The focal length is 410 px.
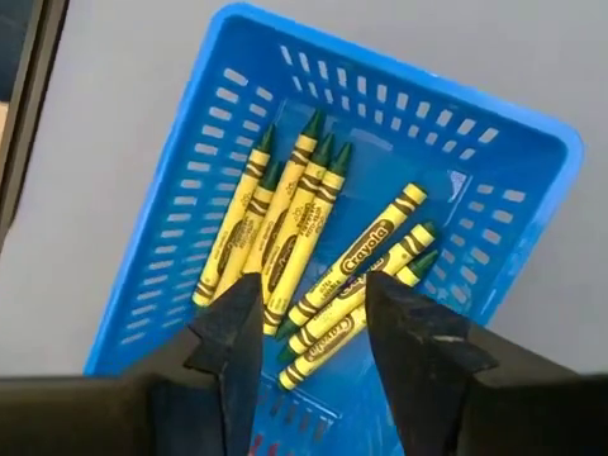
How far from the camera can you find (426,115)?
13.6 centimetres

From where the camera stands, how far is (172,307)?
0.184 m

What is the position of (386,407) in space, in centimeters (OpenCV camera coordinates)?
(2.9, 6.3, 14.8)

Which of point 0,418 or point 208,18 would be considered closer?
point 0,418

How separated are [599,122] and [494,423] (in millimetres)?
146

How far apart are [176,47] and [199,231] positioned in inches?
3.58

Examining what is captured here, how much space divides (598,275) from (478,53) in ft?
0.315

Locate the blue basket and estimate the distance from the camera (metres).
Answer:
[226,166], 0.169 metres

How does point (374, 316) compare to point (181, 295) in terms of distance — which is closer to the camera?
point (374, 316)

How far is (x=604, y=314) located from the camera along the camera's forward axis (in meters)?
0.164

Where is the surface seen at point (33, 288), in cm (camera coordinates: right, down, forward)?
(-15.5, 3.5, 22.3)

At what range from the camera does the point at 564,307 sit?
0.166 metres

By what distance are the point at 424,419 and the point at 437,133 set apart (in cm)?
10.0

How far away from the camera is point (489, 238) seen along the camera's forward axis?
0.132 m

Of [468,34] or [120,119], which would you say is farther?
[120,119]

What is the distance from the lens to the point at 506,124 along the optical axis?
117mm

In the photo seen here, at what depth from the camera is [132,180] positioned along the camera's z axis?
20.3 centimetres

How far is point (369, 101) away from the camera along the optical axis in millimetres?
146
